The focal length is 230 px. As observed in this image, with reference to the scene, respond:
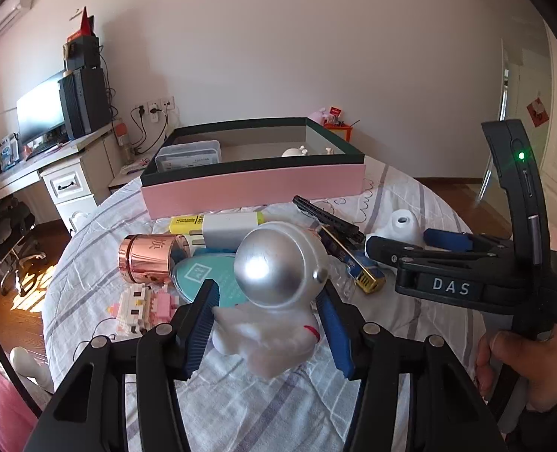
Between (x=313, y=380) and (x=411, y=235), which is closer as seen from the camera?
(x=313, y=380)

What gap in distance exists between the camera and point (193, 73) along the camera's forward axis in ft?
3.46

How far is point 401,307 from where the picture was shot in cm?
16.0

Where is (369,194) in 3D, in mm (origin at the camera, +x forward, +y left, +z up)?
(300, -126, 44)

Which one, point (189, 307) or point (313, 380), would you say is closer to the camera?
point (189, 307)

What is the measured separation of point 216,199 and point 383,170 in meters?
0.28

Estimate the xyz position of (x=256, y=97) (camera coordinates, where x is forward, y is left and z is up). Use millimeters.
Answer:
(1233, 123, 779)

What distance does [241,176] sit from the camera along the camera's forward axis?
25.1cm

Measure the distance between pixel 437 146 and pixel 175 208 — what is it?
7.664ft

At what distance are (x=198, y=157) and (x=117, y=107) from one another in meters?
1.31

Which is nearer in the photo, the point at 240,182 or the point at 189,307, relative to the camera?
the point at 189,307

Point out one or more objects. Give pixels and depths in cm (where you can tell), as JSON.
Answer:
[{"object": "pink box", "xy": [255, 185], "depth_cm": 26.2}, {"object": "clear plastic case", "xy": [191, 154]}]

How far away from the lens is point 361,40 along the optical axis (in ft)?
3.62

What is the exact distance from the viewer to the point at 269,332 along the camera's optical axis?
86 mm

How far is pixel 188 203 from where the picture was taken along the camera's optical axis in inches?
10.09

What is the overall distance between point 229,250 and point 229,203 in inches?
3.44

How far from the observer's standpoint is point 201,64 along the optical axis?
1.03 meters

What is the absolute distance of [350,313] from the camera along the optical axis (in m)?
0.08
